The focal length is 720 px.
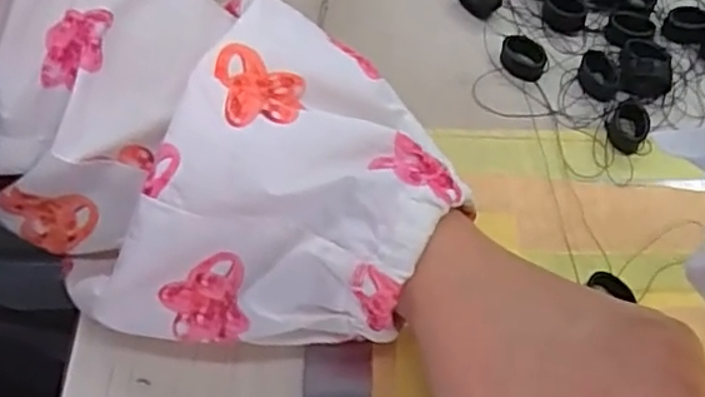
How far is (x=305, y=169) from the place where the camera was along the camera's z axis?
0.676 feet

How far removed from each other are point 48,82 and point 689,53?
258 millimetres

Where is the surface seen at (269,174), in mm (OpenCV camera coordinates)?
(-22, -7, 203)

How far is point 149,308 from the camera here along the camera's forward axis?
227 mm

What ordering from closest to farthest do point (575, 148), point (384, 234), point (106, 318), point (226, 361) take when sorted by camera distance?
point (384, 234) < point (106, 318) < point (226, 361) < point (575, 148)

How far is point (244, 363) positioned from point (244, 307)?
0.145 ft

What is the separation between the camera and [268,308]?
0.701 feet

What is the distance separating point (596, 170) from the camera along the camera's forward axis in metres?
0.280

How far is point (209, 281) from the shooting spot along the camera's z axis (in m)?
0.224

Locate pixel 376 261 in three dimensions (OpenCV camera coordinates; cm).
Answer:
(0.8, 1.7, 20.3)

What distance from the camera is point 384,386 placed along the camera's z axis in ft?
0.792

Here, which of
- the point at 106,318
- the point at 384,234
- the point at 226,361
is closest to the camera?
the point at 384,234

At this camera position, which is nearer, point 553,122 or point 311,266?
point 311,266

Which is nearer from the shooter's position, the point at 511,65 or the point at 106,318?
the point at 106,318

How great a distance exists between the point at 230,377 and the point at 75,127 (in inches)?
3.71

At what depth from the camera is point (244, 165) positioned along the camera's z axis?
0.670ft

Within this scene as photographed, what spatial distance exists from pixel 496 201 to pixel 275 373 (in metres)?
0.104

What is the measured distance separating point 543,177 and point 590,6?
3.71 inches

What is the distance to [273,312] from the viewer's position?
0.700 ft

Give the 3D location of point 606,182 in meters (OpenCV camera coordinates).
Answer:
(0.103, -0.007, 0.278)

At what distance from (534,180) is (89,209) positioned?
16.2cm

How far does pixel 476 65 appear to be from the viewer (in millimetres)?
305

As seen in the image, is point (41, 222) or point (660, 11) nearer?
point (41, 222)
